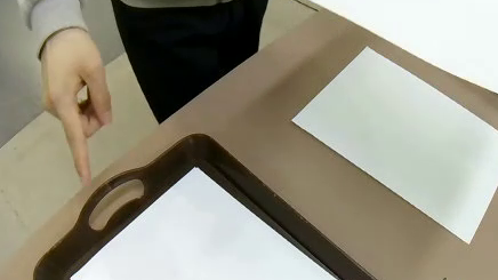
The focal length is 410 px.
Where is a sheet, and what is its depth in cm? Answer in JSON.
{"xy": [423, 145], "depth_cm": 58.2}
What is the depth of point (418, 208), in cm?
53.0
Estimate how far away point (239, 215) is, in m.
0.488
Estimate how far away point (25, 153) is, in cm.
143.6
